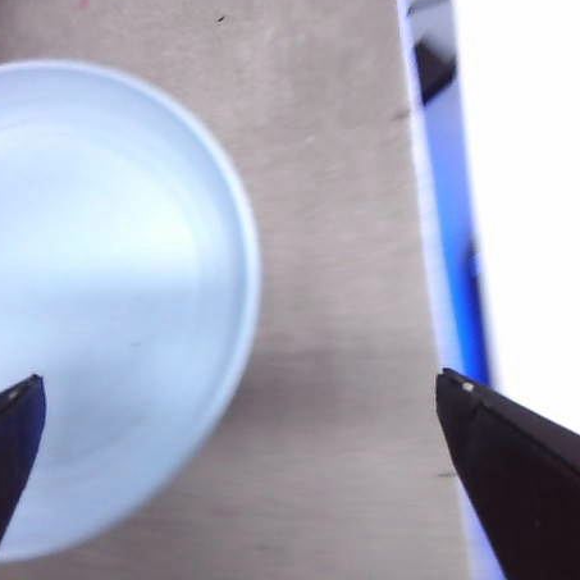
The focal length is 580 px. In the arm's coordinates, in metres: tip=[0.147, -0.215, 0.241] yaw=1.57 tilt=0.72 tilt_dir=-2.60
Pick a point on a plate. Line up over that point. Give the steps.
Plate: pixel (67, 240)
Going straight down, the gripper lands at: (406, 405)
Gap right in the picture: about -0.093 m
Gap up in the picture: about 0.060 m
Picture right, in the arm's axes = (cos(yaw), sin(yaw)) = (cos(1.57), sin(1.57)) = (0.001, 1.000)
Picture up, in the arm's axes = (-sin(yaw), cos(yaw)) = (-1.000, 0.001)
Move = gap right * picture right + gap up * picture up = -0.093 * (0.001, 1.000) + 0.060 * (-1.000, 0.001) = (-0.060, -0.093) m
Goal = tip + move = (0.147, -0.215) + (-0.060, -0.093) = (0.087, -0.308) m
Distance to move = sqrt((-0.060)^2 + (-0.093)^2) = 0.111 m
Lined up before moving (within 0.02 m)? 0.111 >= 0.02, so no
